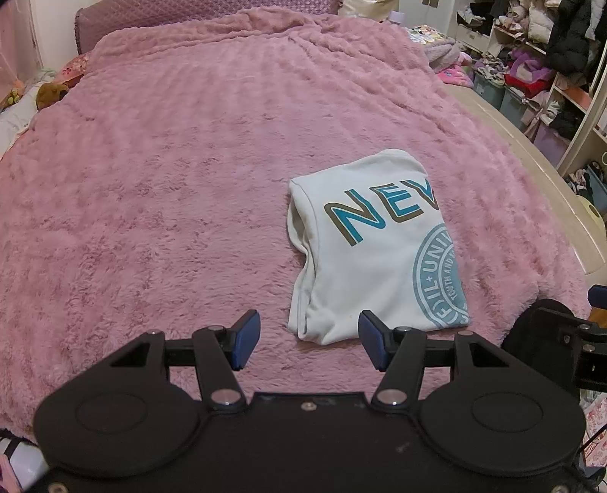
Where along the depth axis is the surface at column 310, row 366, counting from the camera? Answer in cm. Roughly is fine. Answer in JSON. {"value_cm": 33}
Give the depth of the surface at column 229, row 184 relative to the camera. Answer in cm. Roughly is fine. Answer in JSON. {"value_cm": 49}
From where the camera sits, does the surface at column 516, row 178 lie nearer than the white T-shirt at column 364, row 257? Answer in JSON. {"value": false}
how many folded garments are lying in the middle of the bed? There is one folded garment on the bed.
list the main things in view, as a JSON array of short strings ["fluffy pink blanket", "folded white garment with printed lettering", "purple headboard", "shelves with clothes and bins", "brown plush toy", "black gripper with blue fingertips"]
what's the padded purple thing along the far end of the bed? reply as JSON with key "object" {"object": "headboard"}
